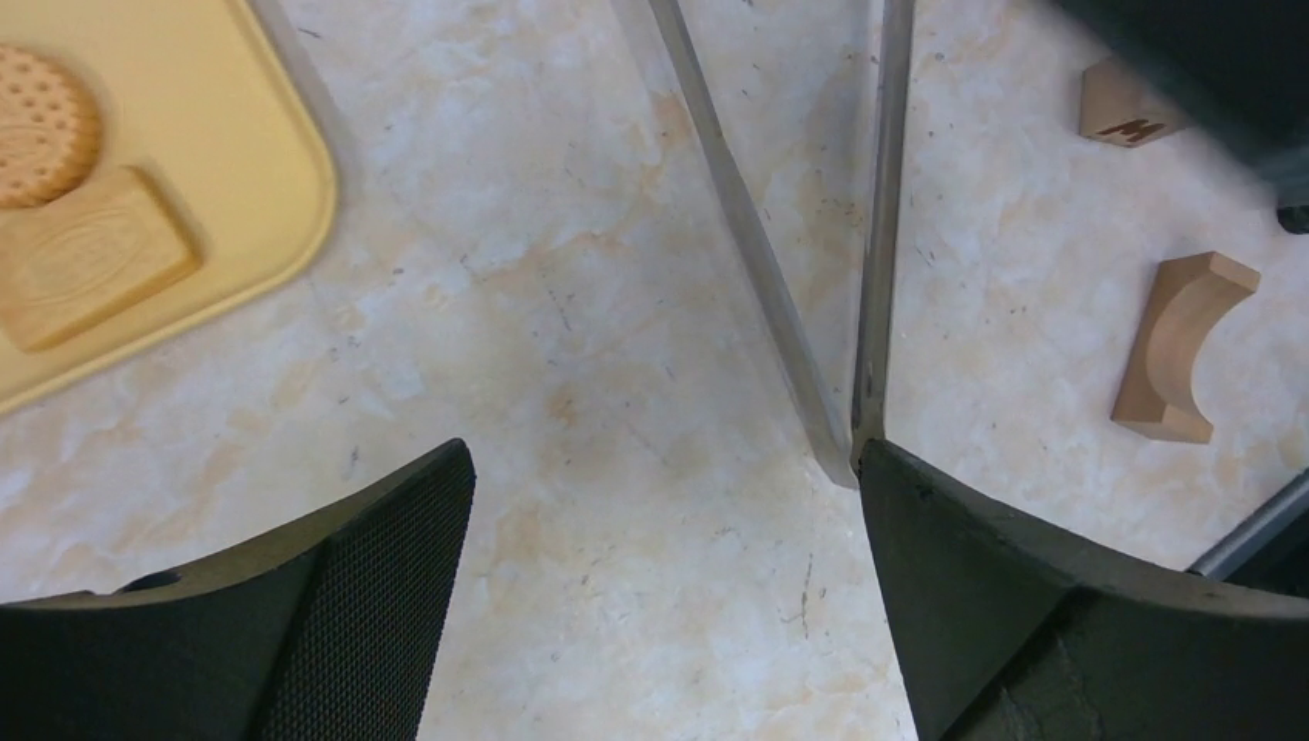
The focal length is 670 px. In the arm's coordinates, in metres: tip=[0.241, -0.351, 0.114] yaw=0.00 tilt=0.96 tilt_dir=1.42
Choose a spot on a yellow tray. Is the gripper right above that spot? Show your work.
Yellow tray: pixel (175, 57)
Going straight down, the gripper lands at: (610, 442)
Gap right in the picture ≈ -0.143 m
Gap up in the picture ≈ 0.123 m
Picture right, in the arm's axes = (cos(yaw), sin(yaw)) = (cos(0.00), sin(0.00)) = (1.000, 0.000)
Picture up, in the arm's axes = (-sin(yaw), cos(yaw)) = (0.000, 1.000)
Move = gap right × picture right + gap up × picture up = -0.143 × (1.000, 0.000) + 0.123 × (0.000, 1.000) = (-0.143, 0.123) m
Goal = tip + move = (0.241, -0.351) + (-0.143, 0.123) = (0.098, -0.228) m
Distance to move = √((-0.143)² + 0.123²) = 0.189 m
Lined up (within 0.02 m)? 0.189 ≥ 0.02, so no
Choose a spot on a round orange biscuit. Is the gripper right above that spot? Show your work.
Round orange biscuit: pixel (47, 104)
Going straight down, the gripper lands at: (610, 442)
Gap right in the picture ≈ -0.170 m
Gap up in the picture ≈ 0.100 m
Picture right, in the arm's axes = (cos(yaw), sin(yaw)) = (cos(0.00), sin(0.00)) = (1.000, 0.000)
Picture up, in the arm's axes = (-sin(yaw), cos(yaw)) = (0.000, 1.000)
Move = gap right × picture right + gap up × picture up = -0.170 × (1.000, 0.000) + 0.100 × (0.000, 1.000) = (-0.170, 0.100) m
Goal = tip + move = (0.241, -0.351) + (-0.170, 0.100) = (0.071, -0.251) m
Distance to move = √((-0.170)² + 0.100²) = 0.197 m
Lined up (within 0.02 m)? 0.197 ≥ 0.02, so no
